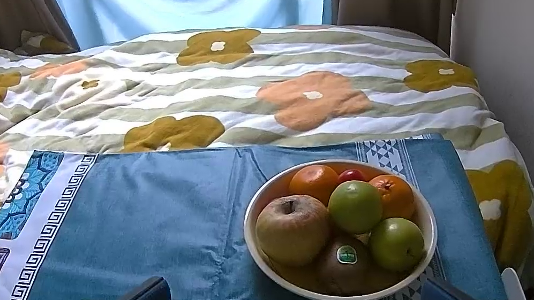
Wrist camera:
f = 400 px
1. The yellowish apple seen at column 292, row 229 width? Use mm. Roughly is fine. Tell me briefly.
I'd say 75 millimetres.
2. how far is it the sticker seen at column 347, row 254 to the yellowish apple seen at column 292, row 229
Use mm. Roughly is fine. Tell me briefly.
Looks like 56 millimetres.
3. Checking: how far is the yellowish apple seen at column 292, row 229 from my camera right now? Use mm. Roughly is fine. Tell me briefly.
367 millimetres.
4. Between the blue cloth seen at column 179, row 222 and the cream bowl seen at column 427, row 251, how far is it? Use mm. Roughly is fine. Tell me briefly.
283 millimetres
